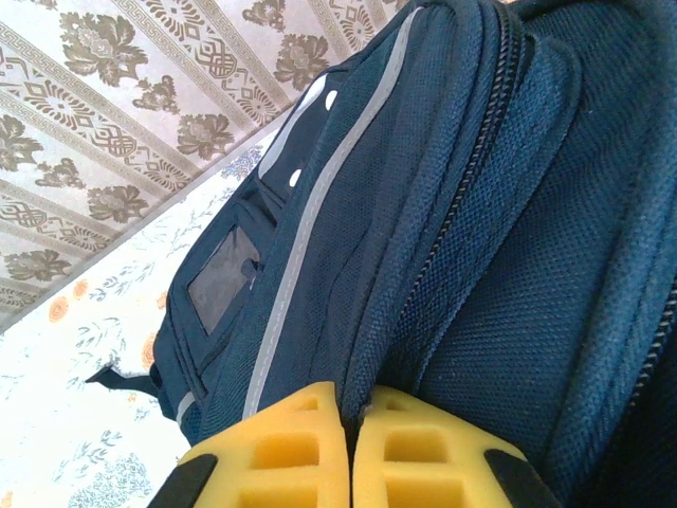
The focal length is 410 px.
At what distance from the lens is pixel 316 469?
0.194ft

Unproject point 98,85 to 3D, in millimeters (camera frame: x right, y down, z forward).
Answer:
(-231, -161, 386)

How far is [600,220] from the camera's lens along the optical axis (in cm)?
7.0

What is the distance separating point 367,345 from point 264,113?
0.461 metres

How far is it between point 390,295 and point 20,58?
0.424 m

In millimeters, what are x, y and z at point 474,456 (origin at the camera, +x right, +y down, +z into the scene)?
(20, 30, 61)

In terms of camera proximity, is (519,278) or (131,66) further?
(131,66)

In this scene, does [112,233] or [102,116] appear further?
[112,233]

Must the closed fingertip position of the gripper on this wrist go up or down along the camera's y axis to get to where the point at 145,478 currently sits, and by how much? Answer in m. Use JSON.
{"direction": "down", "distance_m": 0.179}

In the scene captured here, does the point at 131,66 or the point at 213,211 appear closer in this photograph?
the point at 131,66

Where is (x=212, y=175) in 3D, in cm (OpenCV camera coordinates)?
(-15.8, -9.6, 49.9)

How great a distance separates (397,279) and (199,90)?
0.429 meters

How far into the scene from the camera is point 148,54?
384 mm

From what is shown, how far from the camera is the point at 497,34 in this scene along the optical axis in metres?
0.080

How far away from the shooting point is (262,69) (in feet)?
1.457

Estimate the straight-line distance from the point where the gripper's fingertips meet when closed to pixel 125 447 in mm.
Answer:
416

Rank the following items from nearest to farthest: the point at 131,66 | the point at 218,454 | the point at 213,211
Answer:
the point at 218,454 < the point at 131,66 < the point at 213,211

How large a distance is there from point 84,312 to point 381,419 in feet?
1.751

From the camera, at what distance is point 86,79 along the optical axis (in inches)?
14.88

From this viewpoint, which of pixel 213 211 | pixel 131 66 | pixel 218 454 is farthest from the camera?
pixel 213 211

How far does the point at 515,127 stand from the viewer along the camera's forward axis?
8.0 cm

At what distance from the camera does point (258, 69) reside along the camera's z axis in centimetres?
44.2

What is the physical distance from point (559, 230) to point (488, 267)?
14mm

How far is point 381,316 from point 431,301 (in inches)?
0.48

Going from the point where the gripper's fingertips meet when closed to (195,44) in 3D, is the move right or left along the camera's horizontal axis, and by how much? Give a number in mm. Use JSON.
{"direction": "left", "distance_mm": 144}

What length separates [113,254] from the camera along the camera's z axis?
51.0cm

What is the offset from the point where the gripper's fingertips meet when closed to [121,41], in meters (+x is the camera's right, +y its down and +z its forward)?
(-0.200, -0.225, 0.272)
